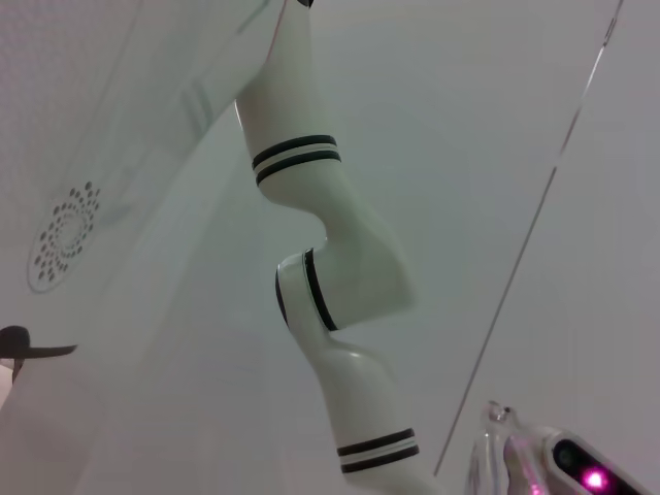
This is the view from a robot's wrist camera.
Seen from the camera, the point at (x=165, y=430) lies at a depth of 0.717 m.
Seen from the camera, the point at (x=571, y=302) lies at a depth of 0.749 m.
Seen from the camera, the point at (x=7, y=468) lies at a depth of 0.718 m.
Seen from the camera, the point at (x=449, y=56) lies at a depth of 0.780 m.
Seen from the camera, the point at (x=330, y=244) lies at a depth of 0.385 m.
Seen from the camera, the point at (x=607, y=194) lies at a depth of 0.766 m.
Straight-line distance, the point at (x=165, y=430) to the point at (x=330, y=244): 0.437 m.
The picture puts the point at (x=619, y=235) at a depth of 0.761 m.
